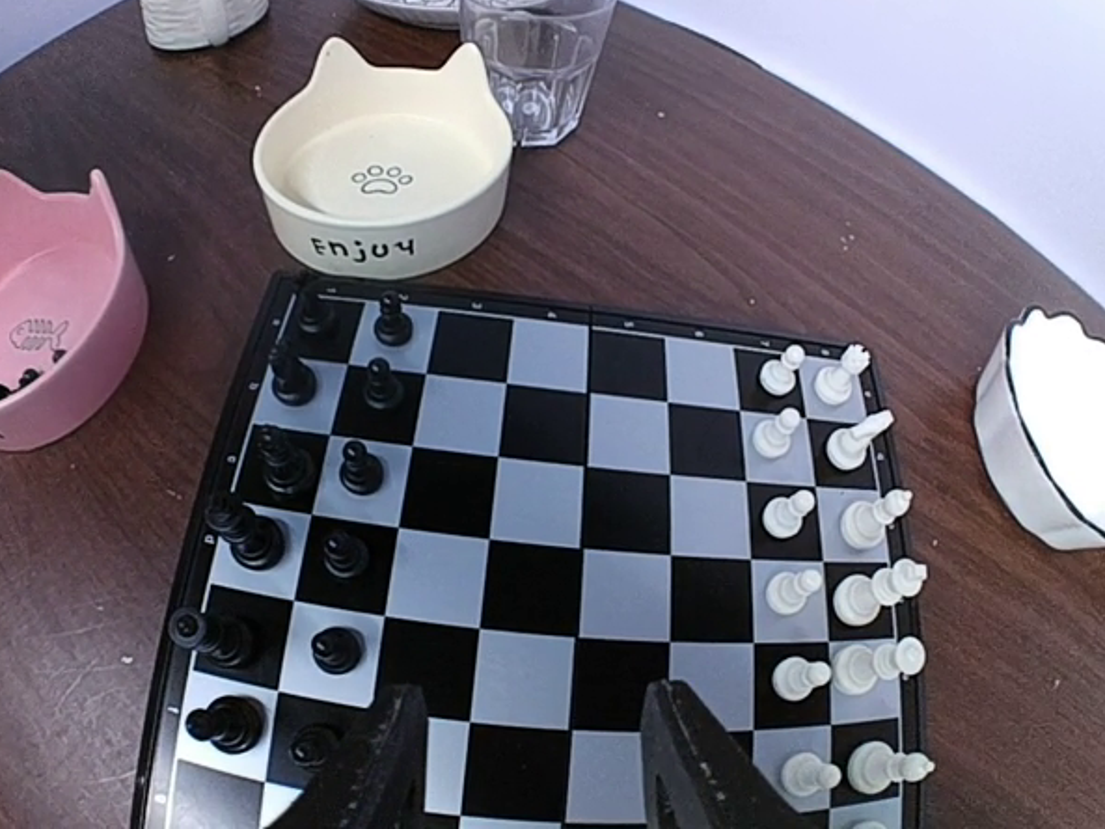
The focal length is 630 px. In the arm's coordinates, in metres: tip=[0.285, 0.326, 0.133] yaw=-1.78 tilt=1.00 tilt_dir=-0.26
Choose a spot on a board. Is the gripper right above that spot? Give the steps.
Board: pixel (567, 541)
Where the gripper would land: (508, 731)
Gap right in the image ≈ 0.020 m
Gap up in the image ≈ 0.066 m
Image right, in the arm's axes = (cos(yaw), sin(yaw)) = (cos(-1.78), sin(-1.78)) = (-0.208, -0.978)
Image up, in the arm's axes = (-sin(yaw), cos(yaw)) = (0.978, -0.208)
Move = gap right × image right + gap up × image up = 0.020 × (-0.208, -0.978) + 0.066 × (0.978, -0.208) = (0.060, -0.033) m
Goal = tip + move = (0.285, 0.326) + (0.060, -0.033) = (0.345, 0.293) m
Length of the move = √(0.060² + (-0.033)²) = 0.068 m
Lined up (within 0.02 m)? 0.068 ≥ 0.02, so no
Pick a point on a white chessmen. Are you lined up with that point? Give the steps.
White chessmen: pixel (848, 442)
Where the gripper would land: (508, 731)
Gap right in the image ≈ 0.135 m
Gap up in the image ≈ 0.099 m
Image right, in the arm's axes = (cos(yaw), sin(yaw)) = (cos(-1.78), sin(-1.78)) = (-0.208, -0.978)
Image up, in the arm's axes = (-sin(yaw), cos(yaw)) = (0.978, -0.208)
Move = gap right × image right + gap up × image up = 0.135 × (-0.208, -0.978) + 0.099 × (0.978, -0.208) = (0.069, -0.153) m
Goal = tip + move = (0.285, 0.326) + (0.069, -0.153) = (0.354, 0.173) m
Length of the move = √(0.069² + (-0.153)²) = 0.168 m
Lined up (within 0.02 m)? 0.168 ≥ 0.02, so no
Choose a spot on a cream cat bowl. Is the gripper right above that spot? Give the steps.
Cream cat bowl: pixel (381, 163)
Where the gripper would land: (508, 731)
Gap right in the image ≈ -0.069 m
Gap up in the image ≈ 0.264 m
Image right, in the arm's axes = (cos(yaw), sin(yaw)) = (cos(-1.78), sin(-1.78)) = (-0.208, -0.978)
Image up, in the arm's axes = (-sin(yaw), cos(yaw)) = (0.978, -0.208)
Move = gap right × image right + gap up × image up = -0.069 × (-0.208, -0.978) + 0.264 × (0.978, -0.208) = (0.273, 0.013) m
Goal = tip + move = (0.285, 0.326) + (0.273, 0.013) = (0.558, 0.339) m
Length of the move = √(0.273² + 0.013²) = 0.273 m
Lined up (within 0.02 m)? 0.273 ≥ 0.02, so no
